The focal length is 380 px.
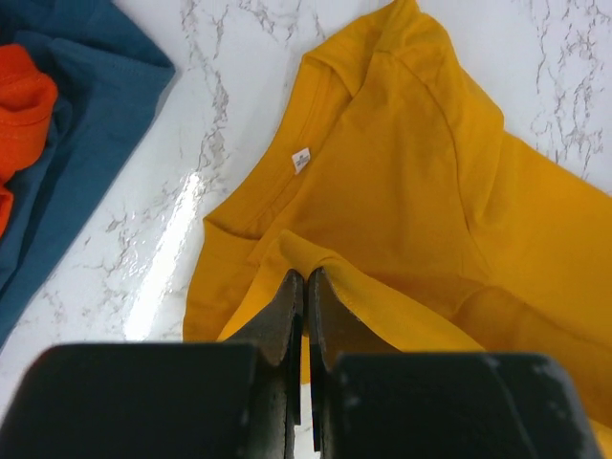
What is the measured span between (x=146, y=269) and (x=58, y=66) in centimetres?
14.5

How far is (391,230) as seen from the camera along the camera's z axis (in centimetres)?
28.6

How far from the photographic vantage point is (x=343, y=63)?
262mm

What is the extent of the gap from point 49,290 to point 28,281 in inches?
0.58

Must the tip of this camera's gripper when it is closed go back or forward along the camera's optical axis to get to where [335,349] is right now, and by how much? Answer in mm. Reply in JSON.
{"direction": "back", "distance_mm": 76}

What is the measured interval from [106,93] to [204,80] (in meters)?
0.064

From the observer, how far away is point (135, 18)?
0.836 ft

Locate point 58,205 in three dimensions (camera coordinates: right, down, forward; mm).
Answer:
(-177, -18, 260)

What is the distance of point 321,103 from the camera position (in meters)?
0.269

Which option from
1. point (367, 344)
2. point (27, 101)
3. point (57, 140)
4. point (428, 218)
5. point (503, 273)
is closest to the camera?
point (367, 344)

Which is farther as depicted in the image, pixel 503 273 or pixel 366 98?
pixel 503 273

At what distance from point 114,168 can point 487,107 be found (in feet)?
0.886

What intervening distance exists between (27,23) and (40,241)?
0.143 metres

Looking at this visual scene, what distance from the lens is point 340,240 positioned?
283 mm

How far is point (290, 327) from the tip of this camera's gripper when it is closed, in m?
0.062

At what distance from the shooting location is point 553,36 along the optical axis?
0.964 ft

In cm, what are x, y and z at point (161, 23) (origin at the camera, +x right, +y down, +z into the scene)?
(-10.4, -14.4, 25.7)

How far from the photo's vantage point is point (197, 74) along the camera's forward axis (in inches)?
10.44

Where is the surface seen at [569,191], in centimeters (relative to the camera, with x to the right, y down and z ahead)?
(21.5, -3.2, 31.0)

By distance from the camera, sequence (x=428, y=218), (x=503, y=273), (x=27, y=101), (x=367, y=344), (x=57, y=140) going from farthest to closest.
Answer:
(x=503, y=273) → (x=428, y=218) → (x=57, y=140) → (x=27, y=101) → (x=367, y=344)

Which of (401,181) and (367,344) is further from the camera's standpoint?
(401,181)

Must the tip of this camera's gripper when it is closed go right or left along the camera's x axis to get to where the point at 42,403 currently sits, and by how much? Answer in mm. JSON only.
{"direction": "left", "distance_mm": 21}

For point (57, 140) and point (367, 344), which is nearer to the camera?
point (367, 344)

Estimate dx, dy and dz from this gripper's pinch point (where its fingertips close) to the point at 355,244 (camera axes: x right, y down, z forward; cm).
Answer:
(3.5, -0.8, 13.6)

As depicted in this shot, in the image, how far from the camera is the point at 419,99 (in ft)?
0.849

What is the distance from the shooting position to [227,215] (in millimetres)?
276

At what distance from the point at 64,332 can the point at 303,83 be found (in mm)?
256
